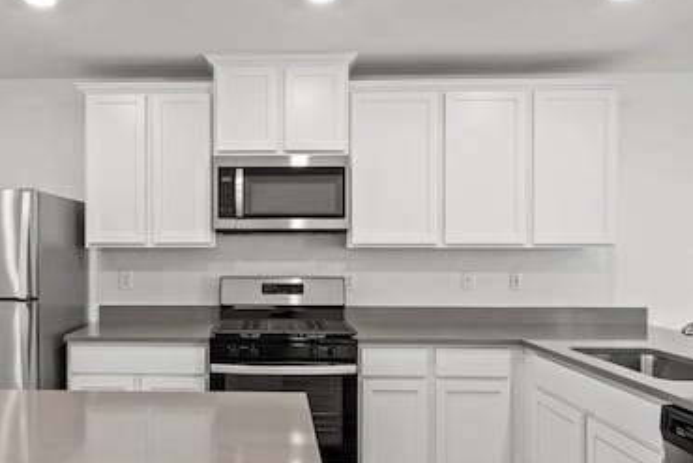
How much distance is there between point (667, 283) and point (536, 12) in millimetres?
1929

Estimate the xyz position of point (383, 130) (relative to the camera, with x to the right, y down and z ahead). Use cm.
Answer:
(18, -54, 369)

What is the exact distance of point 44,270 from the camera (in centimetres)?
308

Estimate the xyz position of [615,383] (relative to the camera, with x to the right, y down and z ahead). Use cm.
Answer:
(93, 54, 251)

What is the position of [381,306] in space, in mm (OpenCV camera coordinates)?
(191, 438, 3979)

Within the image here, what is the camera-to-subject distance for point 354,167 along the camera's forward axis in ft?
12.0

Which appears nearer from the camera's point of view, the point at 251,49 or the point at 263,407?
the point at 263,407

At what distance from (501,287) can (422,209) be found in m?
0.75

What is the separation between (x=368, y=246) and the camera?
3713 mm

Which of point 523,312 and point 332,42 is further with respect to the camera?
point 523,312

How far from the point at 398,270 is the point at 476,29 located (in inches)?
55.3

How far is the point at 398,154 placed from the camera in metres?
3.69

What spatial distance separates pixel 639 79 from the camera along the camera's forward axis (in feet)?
13.8

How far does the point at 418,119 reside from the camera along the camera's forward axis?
12.2 feet

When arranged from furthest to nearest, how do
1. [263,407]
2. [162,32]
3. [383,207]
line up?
[383,207] → [162,32] → [263,407]

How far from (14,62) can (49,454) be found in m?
2.84

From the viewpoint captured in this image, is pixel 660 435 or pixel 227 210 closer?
pixel 660 435

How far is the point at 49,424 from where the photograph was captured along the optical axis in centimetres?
160

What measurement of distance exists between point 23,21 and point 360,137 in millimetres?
1757

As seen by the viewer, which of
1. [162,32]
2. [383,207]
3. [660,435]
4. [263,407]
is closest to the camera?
[263,407]

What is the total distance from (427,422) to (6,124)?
9.68 feet

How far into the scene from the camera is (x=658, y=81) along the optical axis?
420cm

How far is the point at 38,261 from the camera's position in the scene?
9.90ft
